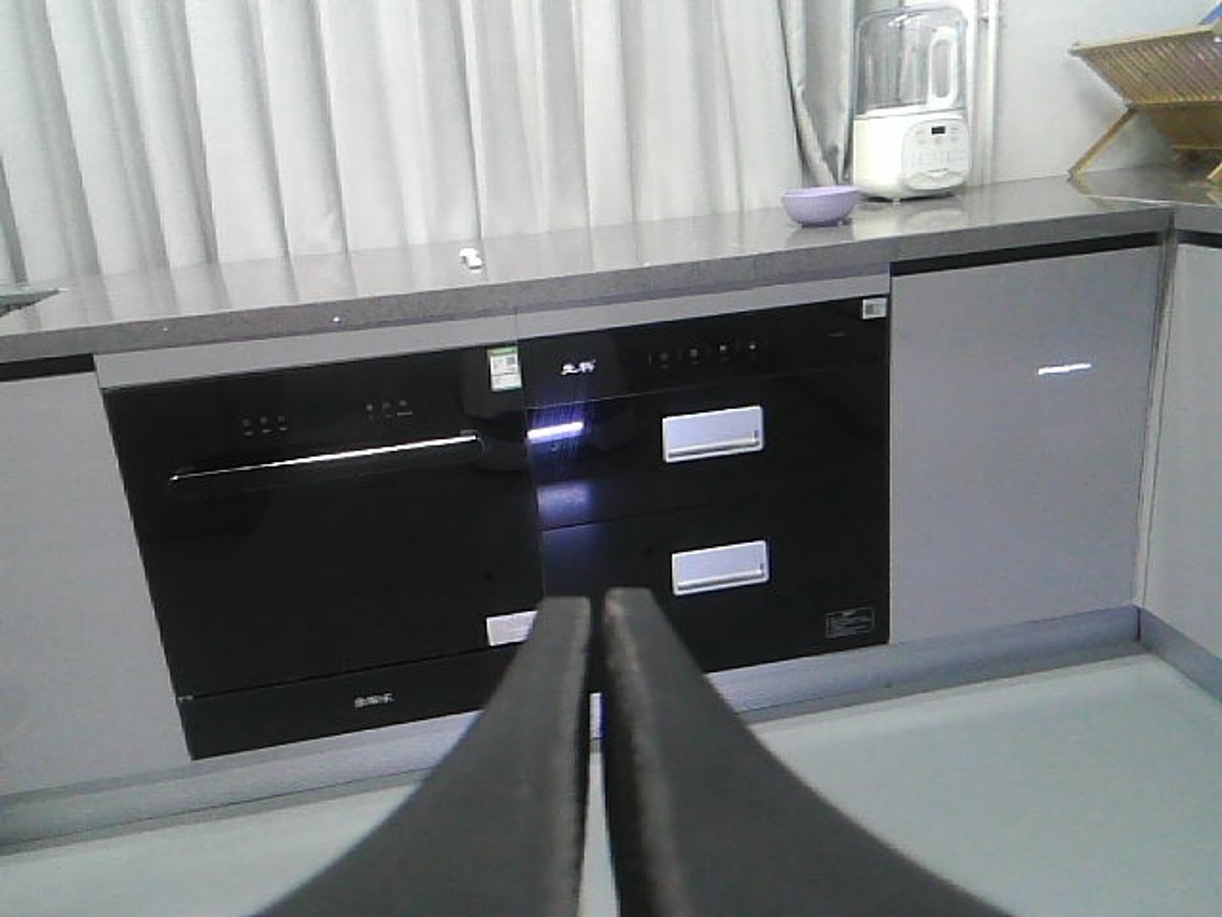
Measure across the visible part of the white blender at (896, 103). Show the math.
Real size ~ 23.2 cm
Opposite edges: (856, 103), (965, 103)
Size in pixels = 965 - 856 = 109 px
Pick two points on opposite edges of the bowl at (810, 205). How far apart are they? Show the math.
Real size ~ 11.7 cm
Opposite edges: (783, 205), (854, 205)
Size in pixels = 854 - 783 = 71 px
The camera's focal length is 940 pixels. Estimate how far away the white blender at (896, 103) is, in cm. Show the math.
Distance from the camera = focal length * real size / size in pixels = 940 * 23.2 / 109 = 200.1 cm
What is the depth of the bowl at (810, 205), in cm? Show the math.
Distance from the camera = focal length * real size / size in pixels = 940 * 11.7 / 71 = 154.9 cm
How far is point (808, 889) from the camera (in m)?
0.061
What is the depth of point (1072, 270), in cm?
151.9
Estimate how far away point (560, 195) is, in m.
1.979
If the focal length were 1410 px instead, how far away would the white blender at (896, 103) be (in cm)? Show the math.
Distance from the camera = focal length * real size / size in pixels = 1410 * 23.2 / 109 = 300.1 cm
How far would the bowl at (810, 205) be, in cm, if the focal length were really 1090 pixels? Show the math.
Distance from the camera = focal length * real size / size in pixels = 1090 * 11.7 / 71 = 179.6 cm
